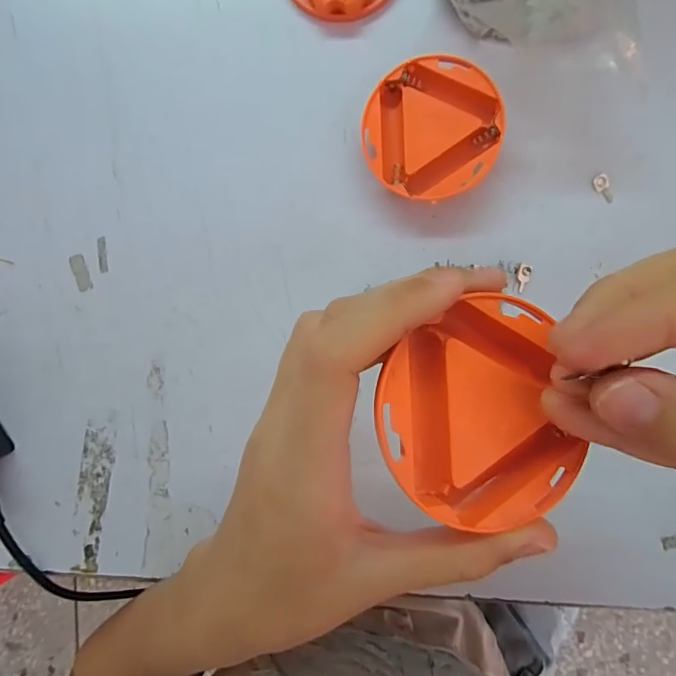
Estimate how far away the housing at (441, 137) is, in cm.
22.6
